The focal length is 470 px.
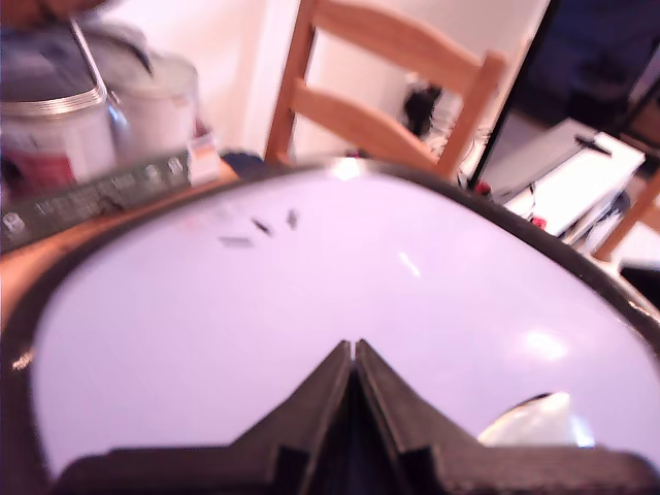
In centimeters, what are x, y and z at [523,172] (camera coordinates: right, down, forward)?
(58.7, -22.6, 144.9)

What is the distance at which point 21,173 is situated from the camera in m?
0.42

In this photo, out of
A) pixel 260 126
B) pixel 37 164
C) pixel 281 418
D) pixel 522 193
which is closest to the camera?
pixel 281 418

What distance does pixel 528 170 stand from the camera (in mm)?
1465

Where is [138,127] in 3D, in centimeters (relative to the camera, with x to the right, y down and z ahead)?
(-19.9, -12.1, 47.9)

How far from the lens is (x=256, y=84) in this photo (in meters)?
0.85

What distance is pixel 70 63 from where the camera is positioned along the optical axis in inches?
18.57

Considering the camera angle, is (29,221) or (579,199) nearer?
(29,221)

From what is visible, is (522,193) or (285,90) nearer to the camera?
(285,90)

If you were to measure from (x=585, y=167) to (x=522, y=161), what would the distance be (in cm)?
22.3

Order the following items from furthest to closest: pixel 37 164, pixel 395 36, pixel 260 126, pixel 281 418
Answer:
1. pixel 260 126
2. pixel 395 36
3. pixel 37 164
4. pixel 281 418

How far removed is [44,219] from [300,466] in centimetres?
47.1

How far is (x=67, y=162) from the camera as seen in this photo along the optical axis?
17.07 inches

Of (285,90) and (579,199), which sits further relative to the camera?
(579,199)

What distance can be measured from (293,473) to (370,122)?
709 millimetres

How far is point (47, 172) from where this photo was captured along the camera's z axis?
16.86 inches

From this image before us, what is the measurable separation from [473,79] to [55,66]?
47.4 cm

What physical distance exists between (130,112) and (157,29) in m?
0.26

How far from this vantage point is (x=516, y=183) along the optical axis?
1.39 meters

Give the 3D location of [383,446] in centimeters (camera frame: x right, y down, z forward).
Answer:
(0.9, 3.7, 8.6)

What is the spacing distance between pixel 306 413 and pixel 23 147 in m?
0.43

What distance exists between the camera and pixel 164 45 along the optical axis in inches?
26.90

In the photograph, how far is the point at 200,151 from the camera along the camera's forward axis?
21.68 inches
